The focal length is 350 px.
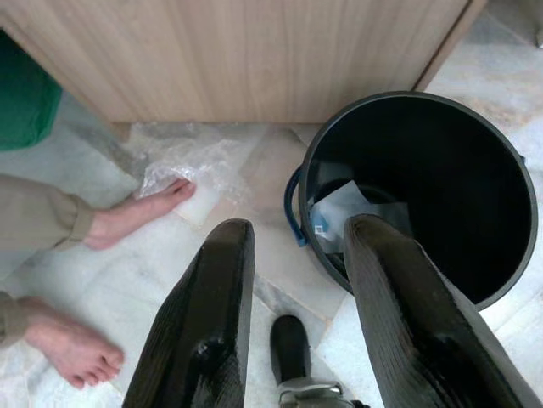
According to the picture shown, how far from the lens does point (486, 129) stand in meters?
0.468

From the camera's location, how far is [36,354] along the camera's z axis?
2.159ft

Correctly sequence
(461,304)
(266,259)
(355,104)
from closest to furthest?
(461,304)
(355,104)
(266,259)

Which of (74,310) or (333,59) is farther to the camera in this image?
(74,310)

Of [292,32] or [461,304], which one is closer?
[461,304]

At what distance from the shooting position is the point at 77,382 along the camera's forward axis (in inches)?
24.66

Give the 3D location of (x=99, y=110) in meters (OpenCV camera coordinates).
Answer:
(-0.346, -0.181, 0.678)

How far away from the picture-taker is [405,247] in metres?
0.074

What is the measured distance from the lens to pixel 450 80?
2.576ft

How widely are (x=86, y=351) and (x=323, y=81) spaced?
62.9cm

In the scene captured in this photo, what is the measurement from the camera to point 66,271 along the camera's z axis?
27.27 inches

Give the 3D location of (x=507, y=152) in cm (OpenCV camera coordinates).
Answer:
(30.6, -6.7, 45.5)

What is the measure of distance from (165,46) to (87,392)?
0.616m

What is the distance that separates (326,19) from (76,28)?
1.080 feet

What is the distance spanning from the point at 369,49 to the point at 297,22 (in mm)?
117

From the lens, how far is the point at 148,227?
70.7 cm

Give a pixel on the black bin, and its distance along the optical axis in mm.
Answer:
(508, 170), 461 mm

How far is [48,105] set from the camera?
77.7cm
